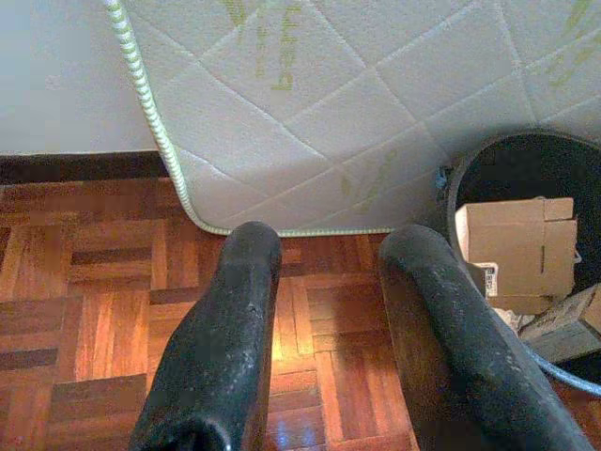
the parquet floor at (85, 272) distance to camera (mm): 625
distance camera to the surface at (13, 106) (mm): 517
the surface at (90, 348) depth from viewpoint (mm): 577
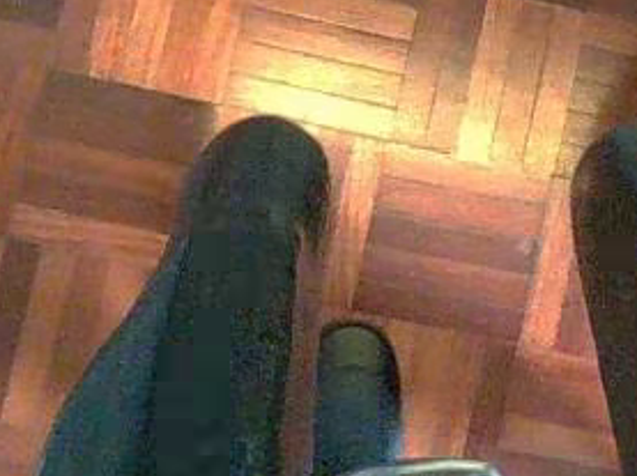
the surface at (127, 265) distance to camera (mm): 683
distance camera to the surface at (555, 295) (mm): 684
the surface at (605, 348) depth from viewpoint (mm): 95
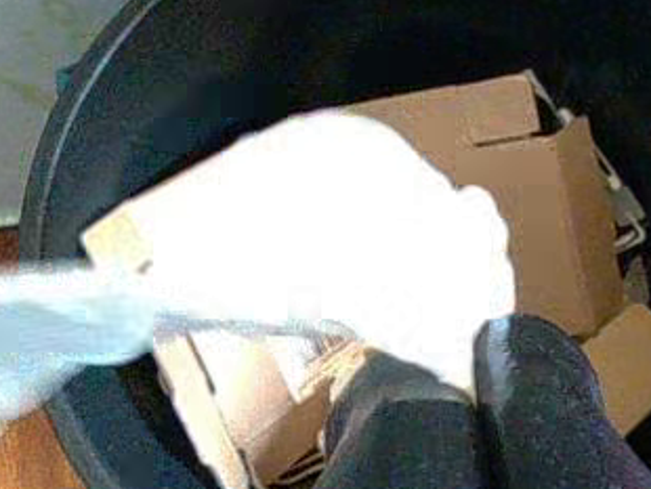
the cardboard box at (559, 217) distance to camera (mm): 414
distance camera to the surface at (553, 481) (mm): 61
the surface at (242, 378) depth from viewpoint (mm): 429
